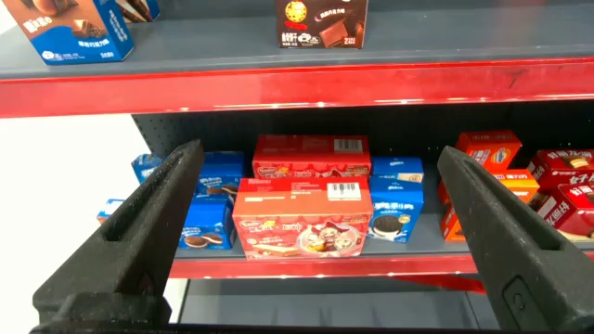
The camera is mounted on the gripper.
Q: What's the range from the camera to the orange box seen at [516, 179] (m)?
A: 0.488 meters
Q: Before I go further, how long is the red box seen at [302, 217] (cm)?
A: 21.9 centimeters
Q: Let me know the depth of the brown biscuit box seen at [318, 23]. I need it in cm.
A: 30.1 centimeters
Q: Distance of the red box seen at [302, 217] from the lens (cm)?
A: 48.9 centimeters
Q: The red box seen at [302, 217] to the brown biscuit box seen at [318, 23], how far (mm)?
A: 288 millimeters
